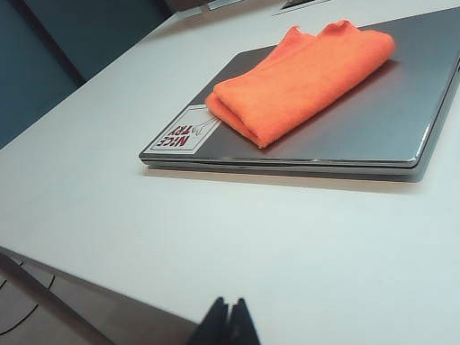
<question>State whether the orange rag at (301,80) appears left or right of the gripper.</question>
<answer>Right</answer>
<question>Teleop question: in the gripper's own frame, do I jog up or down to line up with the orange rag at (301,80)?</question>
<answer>Down</answer>
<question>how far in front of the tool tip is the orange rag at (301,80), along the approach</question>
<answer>Approximately 31.3 cm</answer>
